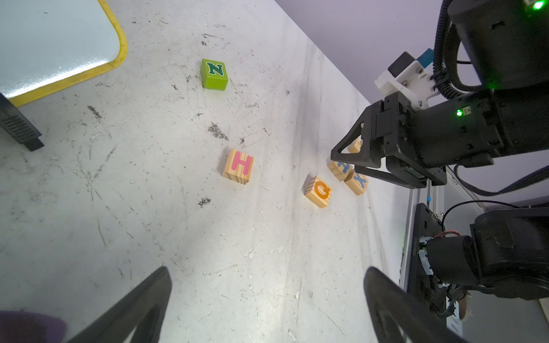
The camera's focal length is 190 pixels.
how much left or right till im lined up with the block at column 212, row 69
0.073 meters to the left
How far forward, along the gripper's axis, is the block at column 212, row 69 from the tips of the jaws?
Approximately 0.212 meters
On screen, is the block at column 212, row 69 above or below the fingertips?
Above
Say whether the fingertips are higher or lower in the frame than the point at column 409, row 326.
Higher
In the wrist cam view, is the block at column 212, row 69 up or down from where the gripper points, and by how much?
0.084 meters up
